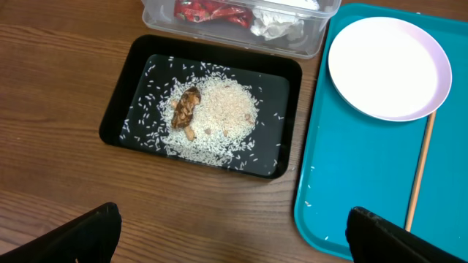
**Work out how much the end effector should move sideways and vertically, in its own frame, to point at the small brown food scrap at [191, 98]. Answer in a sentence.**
Move the gripper 6.7 cm left and 4.2 cm down.

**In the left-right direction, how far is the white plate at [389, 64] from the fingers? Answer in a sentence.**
It's 25.3 cm right.

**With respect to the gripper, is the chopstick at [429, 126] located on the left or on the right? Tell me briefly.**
Confirmed: right.

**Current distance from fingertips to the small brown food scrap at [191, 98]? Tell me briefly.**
About 29.3 cm straight-line.

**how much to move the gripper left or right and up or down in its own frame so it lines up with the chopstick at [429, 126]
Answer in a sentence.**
To center the chopstick at [429, 126] on the tool axis, the gripper moves 29.8 cm right and 7.8 cm down.

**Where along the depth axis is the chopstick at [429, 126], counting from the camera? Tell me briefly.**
Close to 35.9 cm.

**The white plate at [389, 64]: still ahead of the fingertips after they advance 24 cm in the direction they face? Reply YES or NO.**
YES.

